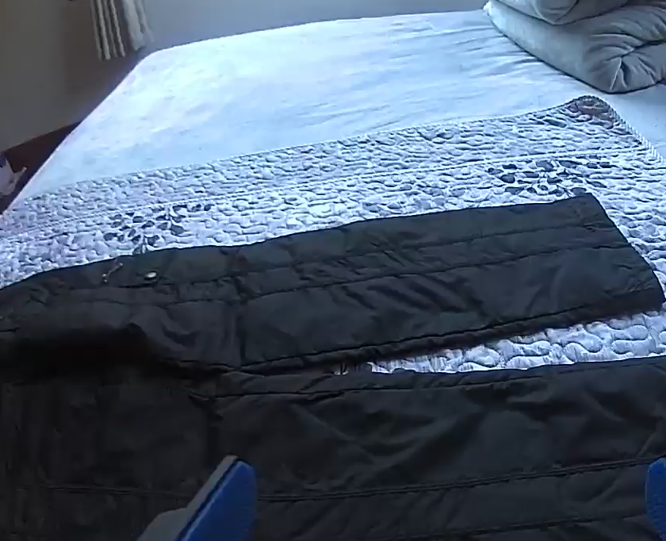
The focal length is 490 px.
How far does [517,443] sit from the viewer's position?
0.353 m

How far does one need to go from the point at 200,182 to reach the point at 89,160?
409 mm

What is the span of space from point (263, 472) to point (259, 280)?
0.242 m

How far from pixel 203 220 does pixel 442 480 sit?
0.520 meters

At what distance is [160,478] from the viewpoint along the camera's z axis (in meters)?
0.389

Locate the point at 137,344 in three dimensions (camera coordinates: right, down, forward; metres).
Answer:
(-0.217, 0.074, 0.499)

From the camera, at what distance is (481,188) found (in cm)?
65.7

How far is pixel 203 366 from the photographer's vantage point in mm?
475

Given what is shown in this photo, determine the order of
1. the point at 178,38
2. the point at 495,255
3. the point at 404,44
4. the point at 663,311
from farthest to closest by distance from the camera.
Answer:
the point at 178,38, the point at 404,44, the point at 495,255, the point at 663,311

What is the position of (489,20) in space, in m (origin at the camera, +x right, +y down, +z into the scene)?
(0.459, -0.830, 1.378)

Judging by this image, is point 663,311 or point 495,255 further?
point 495,255

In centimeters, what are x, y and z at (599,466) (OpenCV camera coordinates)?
(20.5, 15.5, 31.7)

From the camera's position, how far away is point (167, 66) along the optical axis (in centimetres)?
145.4

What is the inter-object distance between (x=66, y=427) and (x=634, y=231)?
27.46 inches

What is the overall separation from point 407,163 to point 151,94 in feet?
2.993

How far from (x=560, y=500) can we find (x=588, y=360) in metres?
0.144

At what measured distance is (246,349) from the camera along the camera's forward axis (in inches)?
19.08

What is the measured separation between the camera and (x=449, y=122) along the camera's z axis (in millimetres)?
848

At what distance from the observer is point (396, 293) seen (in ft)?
1.665

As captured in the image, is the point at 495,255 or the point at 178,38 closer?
the point at 495,255

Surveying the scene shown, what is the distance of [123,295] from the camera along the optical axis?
0.591 m

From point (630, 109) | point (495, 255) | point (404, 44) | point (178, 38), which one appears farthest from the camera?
point (178, 38)

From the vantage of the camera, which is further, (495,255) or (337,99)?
(337,99)
